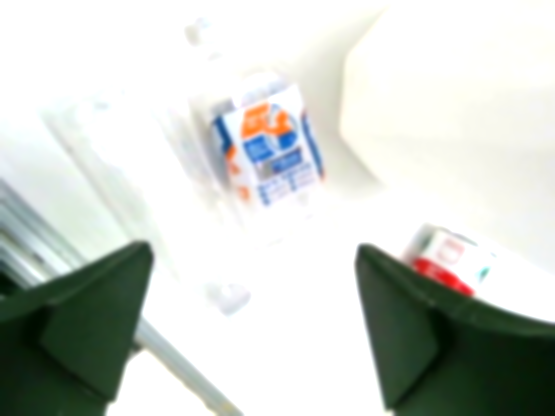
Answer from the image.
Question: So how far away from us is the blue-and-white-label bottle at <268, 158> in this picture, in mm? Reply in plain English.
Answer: Roughly 241 millimeters from the viewpoint.

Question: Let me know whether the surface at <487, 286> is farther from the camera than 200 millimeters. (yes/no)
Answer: Yes

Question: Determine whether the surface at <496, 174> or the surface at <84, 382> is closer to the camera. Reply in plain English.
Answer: Should be the surface at <84, 382>.

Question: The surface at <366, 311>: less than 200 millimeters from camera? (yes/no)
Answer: Yes

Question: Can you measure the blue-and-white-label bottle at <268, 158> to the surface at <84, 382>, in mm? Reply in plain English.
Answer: They're about 172 millimeters apart.

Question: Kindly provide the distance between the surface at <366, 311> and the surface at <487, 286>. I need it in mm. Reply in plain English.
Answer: About 433 millimeters apart.

